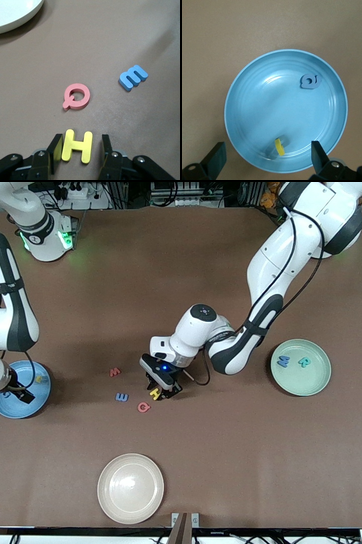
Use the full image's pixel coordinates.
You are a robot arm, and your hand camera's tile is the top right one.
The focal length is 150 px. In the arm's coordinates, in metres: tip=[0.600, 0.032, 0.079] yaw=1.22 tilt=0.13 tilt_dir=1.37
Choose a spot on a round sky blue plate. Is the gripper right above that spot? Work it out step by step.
Round sky blue plate: pixel (249, 116)
Going straight down, the gripper lands at: (265, 121)
Offset right in the picture: about -0.025 m
Offset up in the picture: about 0.011 m
Picture right, in the arm's axes = (cos(yaw), sin(yaw)) = (cos(1.22), sin(1.22)) = (0.344, 0.939)
Picture up, in the arm's axes = (-sin(yaw), cos(yaw)) = (-0.939, 0.344)
Move = offset right * picture right + offset up * picture up = -0.025 * (0.344, 0.939) + 0.011 * (-0.939, 0.344) = (-0.019, -0.020) m
Goal = tip + move = (0.600, 0.032) + (-0.019, -0.020) = (0.581, 0.012) m
Distance to move = sqrt((-0.019)^2 + (-0.020)^2) = 0.028 m
Lined up (within 0.02 m)? 0.028 >= 0.02, so no
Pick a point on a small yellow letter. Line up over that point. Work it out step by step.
Small yellow letter: pixel (278, 146)
Going straight down, the gripper lands at: (265, 121)
Offset right in the picture: about 0.020 m
Offset up in the picture: about -0.036 m
Picture right, in the arm's axes = (cos(yaw), sin(yaw)) = (cos(1.22), sin(1.22)) = (0.344, 0.939)
Picture up, in the arm's axes = (-sin(yaw), cos(yaw)) = (-0.939, 0.344)
Move = offset right * picture right + offset up * picture up = 0.020 * (0.344, 0.939) + (-0.036) * (-0.939, 0.344) = (0.041, 0.006) m
Goal = tip + move = (0.600, 0.032) + (0.041, 0.006) = (0.641, 0.038) m
Distance to move = sqrt(0.041^2 + 0.006^2) = 0.041 m
Lined up to begin with (within 0.02 m)? 0.041 >= 0.02, so no
